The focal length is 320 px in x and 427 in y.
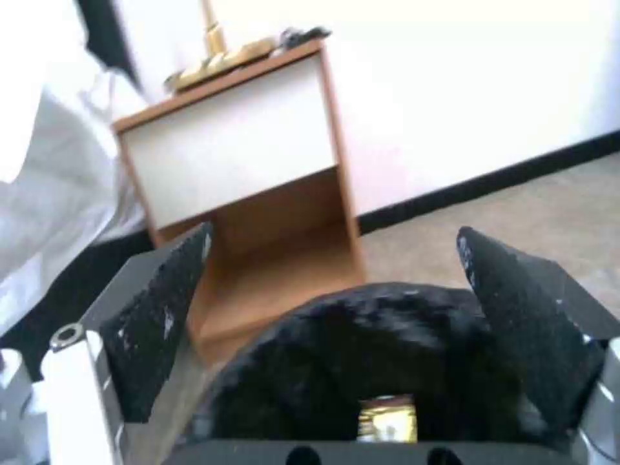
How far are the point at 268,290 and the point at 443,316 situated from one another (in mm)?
527

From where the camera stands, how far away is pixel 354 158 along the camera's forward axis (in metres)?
0.885

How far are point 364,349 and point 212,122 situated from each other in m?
0.391

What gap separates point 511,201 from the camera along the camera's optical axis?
848mm

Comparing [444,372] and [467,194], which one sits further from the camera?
[467,194]

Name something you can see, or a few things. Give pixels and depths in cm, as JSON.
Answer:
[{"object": "shiny gold-brown wrapper", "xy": [388, 417], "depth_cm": 30.3}, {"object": "black bag", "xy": [388, 322], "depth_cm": 28.8}]

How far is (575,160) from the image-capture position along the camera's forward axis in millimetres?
877

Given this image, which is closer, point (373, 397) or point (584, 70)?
point (373, 397)

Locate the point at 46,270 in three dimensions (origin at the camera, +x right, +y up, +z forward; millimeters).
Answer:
(-345, -37, 402)

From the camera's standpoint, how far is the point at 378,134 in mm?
864

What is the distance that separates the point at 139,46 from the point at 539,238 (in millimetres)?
1030

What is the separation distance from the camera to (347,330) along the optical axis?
0.992 feet

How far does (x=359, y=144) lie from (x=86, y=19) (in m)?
0.693

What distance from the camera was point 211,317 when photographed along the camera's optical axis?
0.721 meters

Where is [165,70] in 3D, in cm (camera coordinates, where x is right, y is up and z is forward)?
(-38.3, 31.7, 81.2)

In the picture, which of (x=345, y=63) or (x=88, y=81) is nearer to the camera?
(x=88, y=81)

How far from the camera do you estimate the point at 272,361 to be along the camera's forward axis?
11.52 inches

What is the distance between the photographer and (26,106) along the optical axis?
29.6 centimetres
